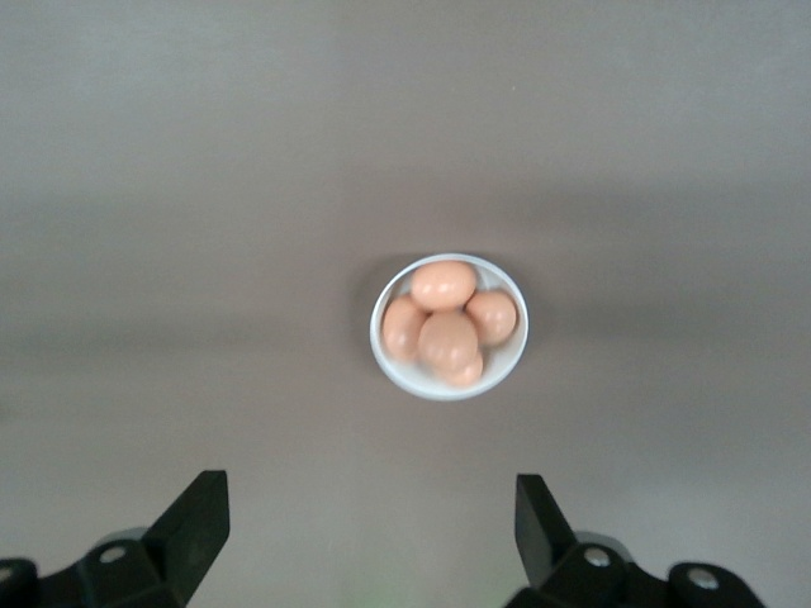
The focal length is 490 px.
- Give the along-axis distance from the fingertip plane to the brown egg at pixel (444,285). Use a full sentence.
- Along the tool axis, the brown egg at pixel (444,285) sits beyond the tool tip by 0.202m.
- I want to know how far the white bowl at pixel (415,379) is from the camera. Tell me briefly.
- The white bowl sits 0.393m from the camera.
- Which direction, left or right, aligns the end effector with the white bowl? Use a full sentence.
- The side of the gripper that the white bowl is on is the right.
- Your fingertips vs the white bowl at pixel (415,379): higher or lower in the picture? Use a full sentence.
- In the picture, the fingertips appear lower than the white bowl at pixel (415,379).
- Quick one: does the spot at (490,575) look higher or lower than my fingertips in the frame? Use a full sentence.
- In the frame, the spot at (490,575) appears lower than the fingertips.
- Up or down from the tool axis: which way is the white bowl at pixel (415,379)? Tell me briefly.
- Move down.
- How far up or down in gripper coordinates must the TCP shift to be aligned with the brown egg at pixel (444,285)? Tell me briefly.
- It's 0.052m up.
